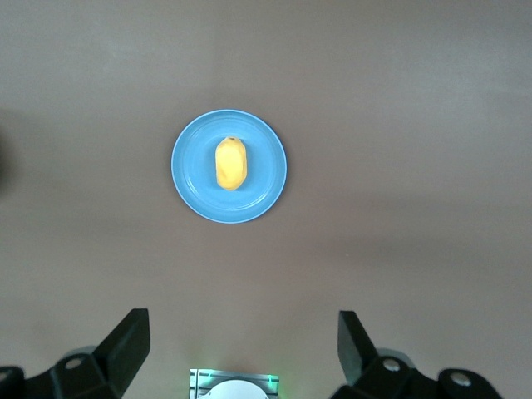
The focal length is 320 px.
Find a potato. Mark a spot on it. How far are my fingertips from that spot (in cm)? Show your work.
Where the fingertips would meet: at (246, 317), depth: about 16.4 cm
Potato: at (232, 163), depth: about 51.7 cm
Forward = object depth - fingertip depth = 51.7 - 16.4 = 35.3 cm
Right of the fingertips: about -4.7 cm
Down from the fingertips: about -12.0 cm
Total distance = sqrt(forward^2 + right^2 + down^2) = sqrt(35.3^2 + (-4.7)^2 + (-12.0)^2) = 37.6 cm
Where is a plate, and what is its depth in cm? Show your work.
Location: (262, 178)
Edge pixels: (171, 167), (287, 167)
Size in pixels = 287 - 171 = 116 px
True size: about 19.9 cm
Distance = focal length * true size / size in pixels = 320 * 19.9 / 116 = 54.9 cm
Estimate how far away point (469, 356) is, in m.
0.675
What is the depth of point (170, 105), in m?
0.548
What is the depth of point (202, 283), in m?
0.637
